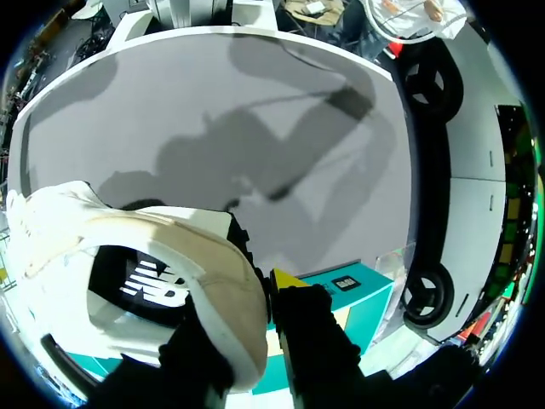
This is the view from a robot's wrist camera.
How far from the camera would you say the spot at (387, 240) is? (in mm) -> Looks like 482 millimetres.
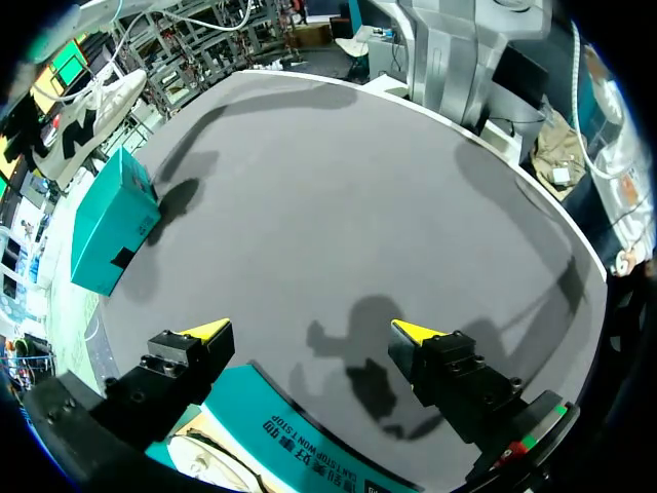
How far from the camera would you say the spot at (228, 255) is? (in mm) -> Looks like 346 millimetres.
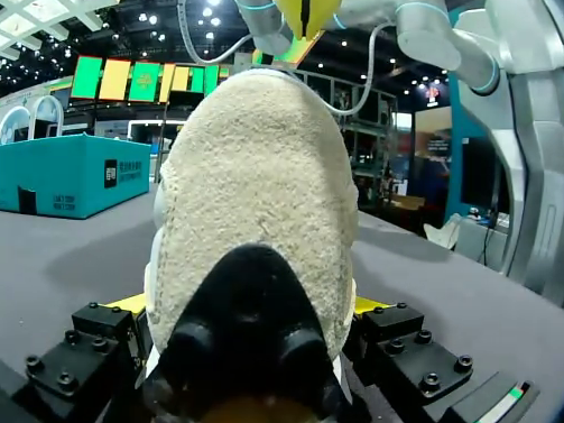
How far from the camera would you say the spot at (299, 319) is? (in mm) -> Looks like 62 millimetres.
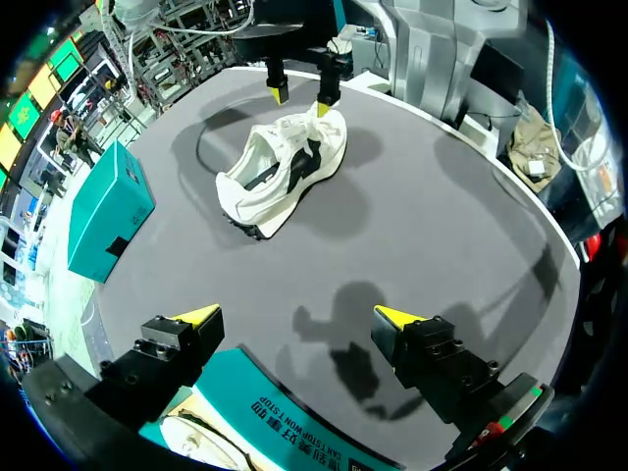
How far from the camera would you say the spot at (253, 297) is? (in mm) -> Looks like 299 millimetres.
